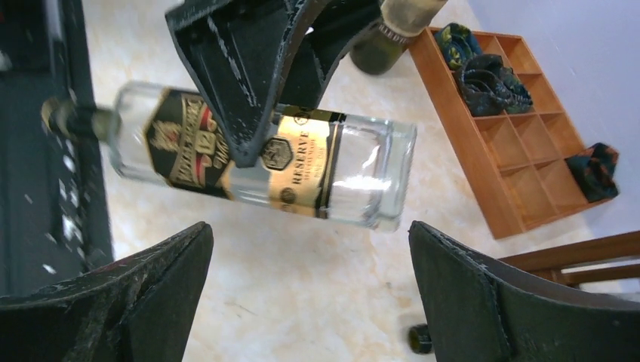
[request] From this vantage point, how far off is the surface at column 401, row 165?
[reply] 7.1 in
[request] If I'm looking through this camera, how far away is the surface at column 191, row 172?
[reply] 7.8 in
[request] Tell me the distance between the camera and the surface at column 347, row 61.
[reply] 19.3 in
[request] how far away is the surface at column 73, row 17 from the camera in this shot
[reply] 13.9 in
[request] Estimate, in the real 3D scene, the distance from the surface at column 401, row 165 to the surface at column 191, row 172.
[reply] 4.9 in
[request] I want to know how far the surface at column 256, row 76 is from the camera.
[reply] 6.7 in
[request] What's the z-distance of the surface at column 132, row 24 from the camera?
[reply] 14.8 in
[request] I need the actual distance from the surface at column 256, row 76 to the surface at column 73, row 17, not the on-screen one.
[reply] 12.8 in
